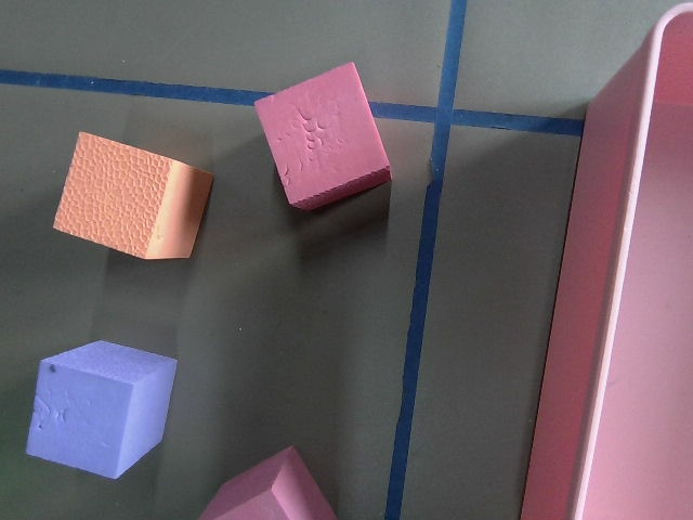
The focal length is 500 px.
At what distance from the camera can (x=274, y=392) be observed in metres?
0.34

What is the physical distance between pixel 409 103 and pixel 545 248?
12.8 cm

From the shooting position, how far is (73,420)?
29.8 cm

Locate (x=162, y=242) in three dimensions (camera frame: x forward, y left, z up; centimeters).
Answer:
(30.0, 11.1, 1.0)

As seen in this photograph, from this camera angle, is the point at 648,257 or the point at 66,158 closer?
the point at 648,257

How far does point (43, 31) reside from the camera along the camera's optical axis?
35.4 cm

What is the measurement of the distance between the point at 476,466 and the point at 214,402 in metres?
0.18

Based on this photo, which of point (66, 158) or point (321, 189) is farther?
point (66, 158)

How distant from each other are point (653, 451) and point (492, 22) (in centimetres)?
29.0

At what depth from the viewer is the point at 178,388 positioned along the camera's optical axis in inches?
13.83

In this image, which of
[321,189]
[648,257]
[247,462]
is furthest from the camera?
[247,462]

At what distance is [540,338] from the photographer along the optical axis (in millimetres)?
323

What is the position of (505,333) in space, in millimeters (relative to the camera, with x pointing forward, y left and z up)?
(325, -102, -48)

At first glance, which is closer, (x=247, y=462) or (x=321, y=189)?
(x=321, y=189)

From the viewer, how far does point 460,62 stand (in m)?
0.32

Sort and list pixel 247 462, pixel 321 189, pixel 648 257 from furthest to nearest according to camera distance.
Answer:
pixel 247 462, pixel 648 257, pixel 321 189

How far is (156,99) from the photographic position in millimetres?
346

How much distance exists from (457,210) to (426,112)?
67mm

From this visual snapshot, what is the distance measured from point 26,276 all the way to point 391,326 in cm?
26.5

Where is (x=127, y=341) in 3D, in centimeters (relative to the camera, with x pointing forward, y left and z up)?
(35.4, 15.6, -5.9)

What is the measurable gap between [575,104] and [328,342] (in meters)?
0.22

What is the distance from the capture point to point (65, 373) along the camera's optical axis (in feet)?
0.97

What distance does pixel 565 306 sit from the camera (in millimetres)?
294
